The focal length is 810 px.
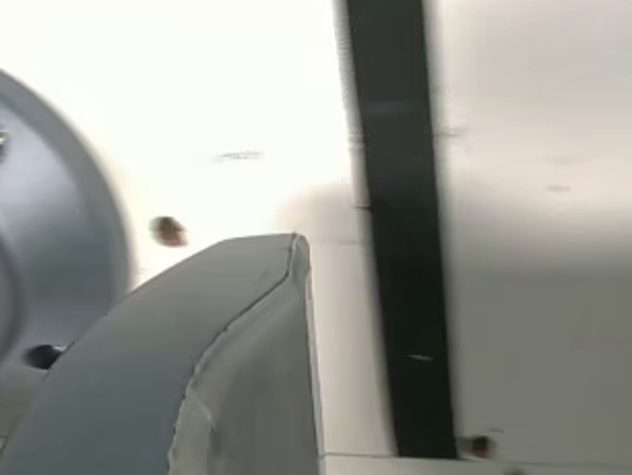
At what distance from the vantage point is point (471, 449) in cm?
22.3

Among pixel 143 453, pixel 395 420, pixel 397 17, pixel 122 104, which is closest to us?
pixel 143 453

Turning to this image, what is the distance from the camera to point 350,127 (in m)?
0.19

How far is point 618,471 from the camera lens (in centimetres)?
21.6

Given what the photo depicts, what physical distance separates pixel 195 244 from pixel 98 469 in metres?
0.14

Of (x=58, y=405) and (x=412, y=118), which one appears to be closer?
(x=58, y=405)

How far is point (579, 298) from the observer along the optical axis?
0.20 metres

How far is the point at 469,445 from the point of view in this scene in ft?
0.73

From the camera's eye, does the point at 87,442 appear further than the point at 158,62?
No

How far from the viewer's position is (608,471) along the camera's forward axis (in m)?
0.22

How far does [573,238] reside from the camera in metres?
0.19

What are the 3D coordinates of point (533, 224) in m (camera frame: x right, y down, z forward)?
(0.051, -0.003, 0.192)

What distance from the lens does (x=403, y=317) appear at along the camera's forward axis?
0.21m

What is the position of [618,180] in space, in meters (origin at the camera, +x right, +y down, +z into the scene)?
(0.068, -0.012, 0.184)

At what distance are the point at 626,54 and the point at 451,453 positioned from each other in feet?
0.38

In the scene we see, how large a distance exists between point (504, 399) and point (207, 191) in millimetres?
96

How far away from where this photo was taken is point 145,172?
20.8 centimetres

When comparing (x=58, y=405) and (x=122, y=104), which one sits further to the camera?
(x=122, y=104)

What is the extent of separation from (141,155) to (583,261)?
0.11 m

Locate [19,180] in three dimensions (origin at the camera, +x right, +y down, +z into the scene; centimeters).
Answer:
(-7.3, -1.4, 19.8)

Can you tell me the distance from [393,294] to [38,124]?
0.10 m

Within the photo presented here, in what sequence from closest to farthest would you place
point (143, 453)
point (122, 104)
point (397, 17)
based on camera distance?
point (143, 453)
point (397, 17)
point (122, 104)
